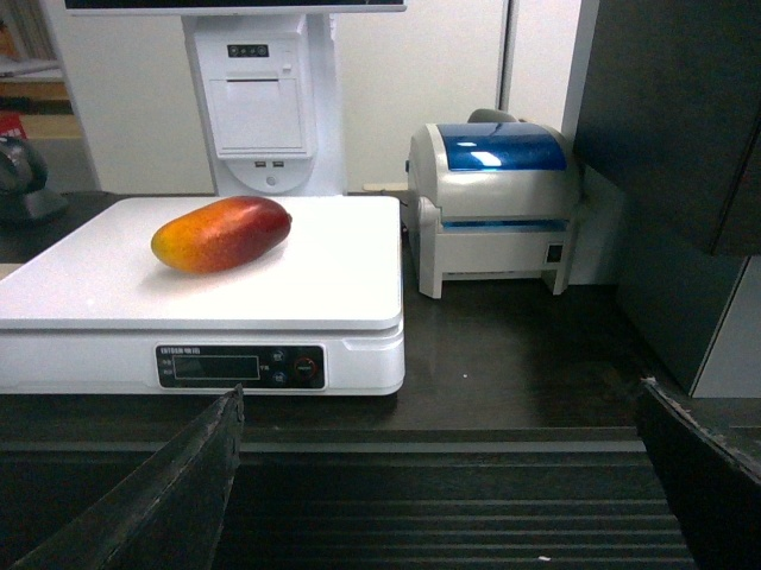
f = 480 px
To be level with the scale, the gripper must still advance 30.0 cm.
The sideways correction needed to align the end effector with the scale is 9.3 cm to the left.
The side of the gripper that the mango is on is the left.
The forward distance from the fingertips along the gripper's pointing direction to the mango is 29.7 cm.
